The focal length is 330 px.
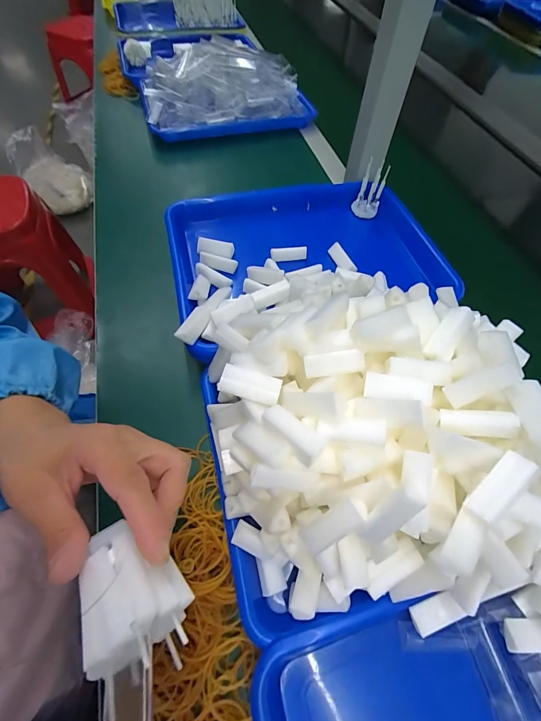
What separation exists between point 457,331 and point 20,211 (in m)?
1.25

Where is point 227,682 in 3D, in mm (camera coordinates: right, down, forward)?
(-29, 229, 254)

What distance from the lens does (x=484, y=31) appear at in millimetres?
1293

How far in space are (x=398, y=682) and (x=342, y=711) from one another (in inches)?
1.80

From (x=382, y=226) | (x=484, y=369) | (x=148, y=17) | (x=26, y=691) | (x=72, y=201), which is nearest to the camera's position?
(x=484, y=369)

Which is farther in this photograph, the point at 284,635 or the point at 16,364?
the point at 16,364

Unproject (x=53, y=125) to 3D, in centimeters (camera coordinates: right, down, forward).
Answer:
(-140.0, -153.7, 211.4)

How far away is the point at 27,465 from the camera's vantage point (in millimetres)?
210

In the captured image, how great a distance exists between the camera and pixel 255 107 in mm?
637

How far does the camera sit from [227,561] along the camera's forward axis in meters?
0.28

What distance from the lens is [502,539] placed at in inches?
8.26

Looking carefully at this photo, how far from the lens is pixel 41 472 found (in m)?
0.21

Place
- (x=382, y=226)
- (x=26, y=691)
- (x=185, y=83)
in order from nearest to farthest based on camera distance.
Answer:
1. (x=26, y=691)
2. (x=382, y=226)
3. (x=185, y=83)

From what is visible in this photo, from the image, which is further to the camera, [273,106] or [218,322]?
[273,106]

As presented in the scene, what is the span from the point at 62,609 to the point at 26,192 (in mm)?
1188

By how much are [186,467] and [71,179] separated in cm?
192.2

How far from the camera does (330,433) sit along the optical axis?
223 millimetres

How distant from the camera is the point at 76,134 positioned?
4.574 ft

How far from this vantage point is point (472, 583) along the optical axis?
0.742 ft

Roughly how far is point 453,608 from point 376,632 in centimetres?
6.2

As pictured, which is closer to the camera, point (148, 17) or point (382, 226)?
point (382, 226)

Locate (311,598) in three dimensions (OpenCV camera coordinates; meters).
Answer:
(0.031, 0.173, 0.253)

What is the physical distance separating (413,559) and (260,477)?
0.422 ft
